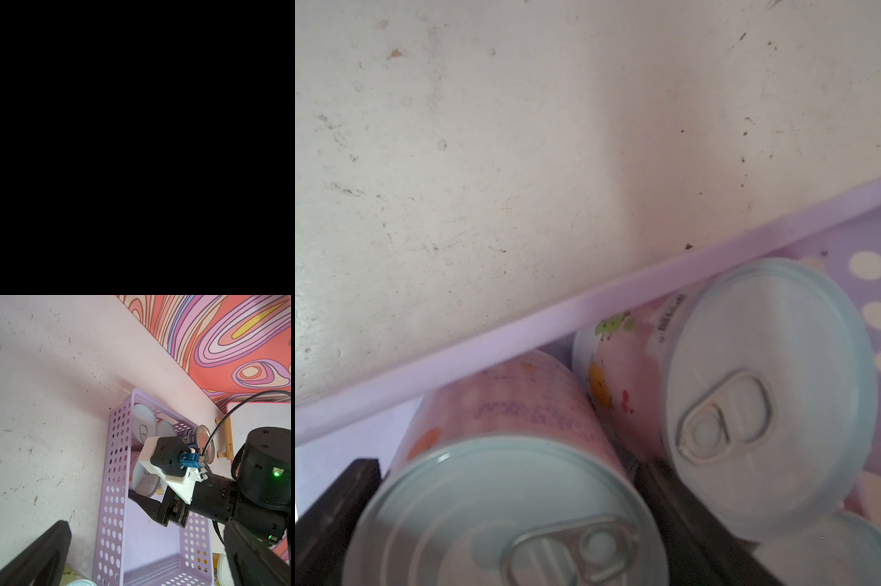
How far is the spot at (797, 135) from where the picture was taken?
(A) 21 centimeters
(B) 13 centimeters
(A) 21 centimeters
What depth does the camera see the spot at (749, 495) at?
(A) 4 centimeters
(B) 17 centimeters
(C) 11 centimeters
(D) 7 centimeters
(C) 11 centimeters
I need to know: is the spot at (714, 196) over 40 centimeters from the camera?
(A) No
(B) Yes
(A) No
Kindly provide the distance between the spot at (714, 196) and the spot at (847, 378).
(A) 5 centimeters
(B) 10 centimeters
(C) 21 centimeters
(B) 10 centimeters
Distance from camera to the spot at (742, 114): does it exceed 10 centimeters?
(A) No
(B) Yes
(B) Yes
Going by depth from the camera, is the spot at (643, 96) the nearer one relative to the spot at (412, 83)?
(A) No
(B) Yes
(A) No
